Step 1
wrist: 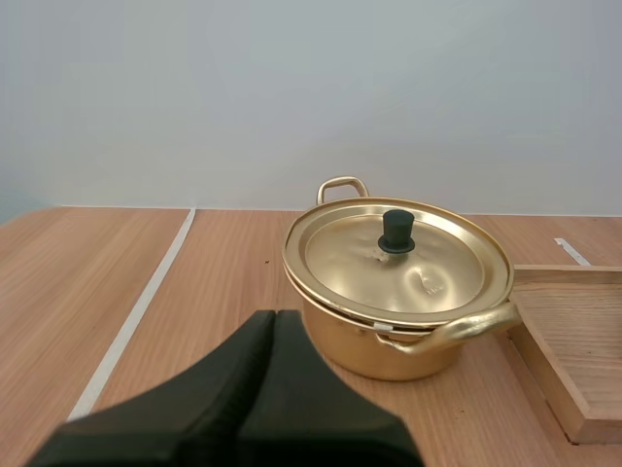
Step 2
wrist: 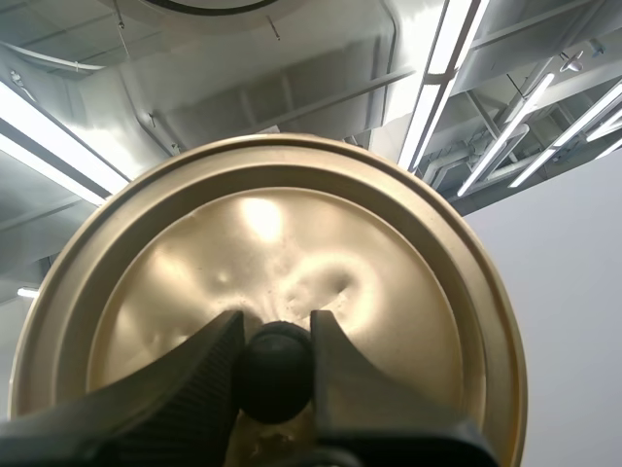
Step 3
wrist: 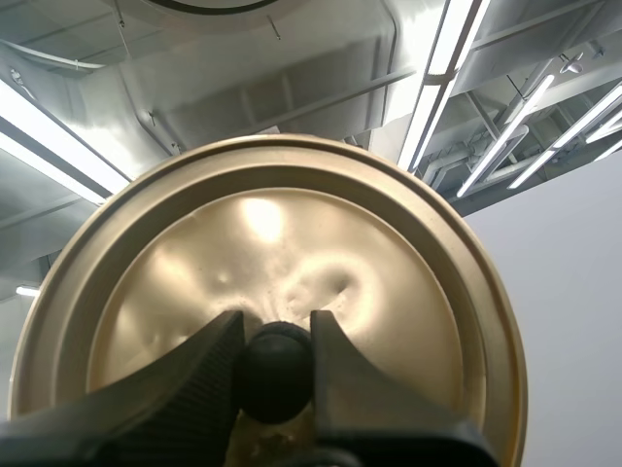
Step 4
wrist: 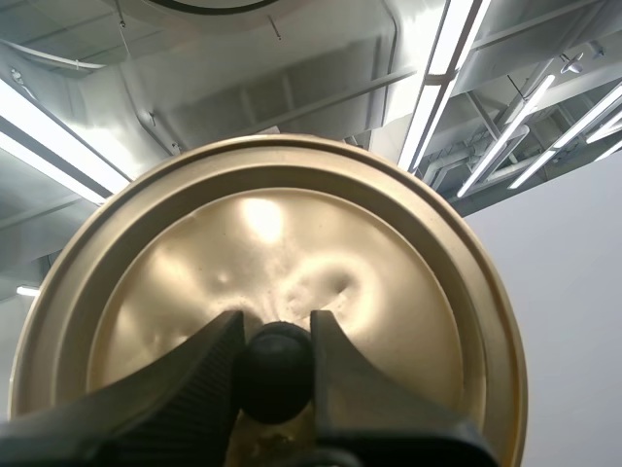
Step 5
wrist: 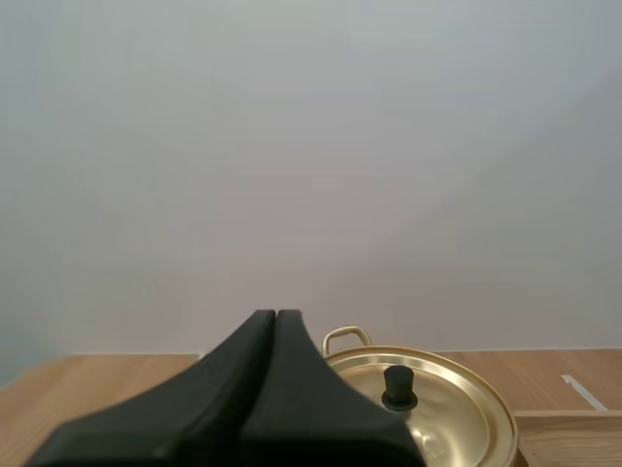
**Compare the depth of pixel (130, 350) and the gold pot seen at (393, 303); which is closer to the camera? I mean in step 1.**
The gold pot seen at (393, 303) is the nearer one.

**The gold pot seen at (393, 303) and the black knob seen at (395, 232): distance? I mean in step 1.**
5.6 centimetres

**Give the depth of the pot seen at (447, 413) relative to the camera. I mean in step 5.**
Estimated at 28.5 centimetres.

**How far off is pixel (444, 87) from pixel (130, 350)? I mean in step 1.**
Roughly 40.2 centimetres in a straight line.

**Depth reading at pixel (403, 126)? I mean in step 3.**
227.3 centimetres from the camera.

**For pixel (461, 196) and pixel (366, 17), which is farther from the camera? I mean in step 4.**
Pixel (461, 196), I'd say.

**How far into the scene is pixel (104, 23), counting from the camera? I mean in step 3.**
I'd say 139.7 centimetres.

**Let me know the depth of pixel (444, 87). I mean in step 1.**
41.7 centimetres.

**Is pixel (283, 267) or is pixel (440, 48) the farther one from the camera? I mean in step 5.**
Pixel (283, 267) is farther.

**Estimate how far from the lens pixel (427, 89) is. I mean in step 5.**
42.6 centimetres from the camera.

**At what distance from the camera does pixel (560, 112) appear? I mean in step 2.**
The depth is 282.7 centimetres.

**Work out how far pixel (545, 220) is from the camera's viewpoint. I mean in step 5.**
Roughly 46.5 centimetres.

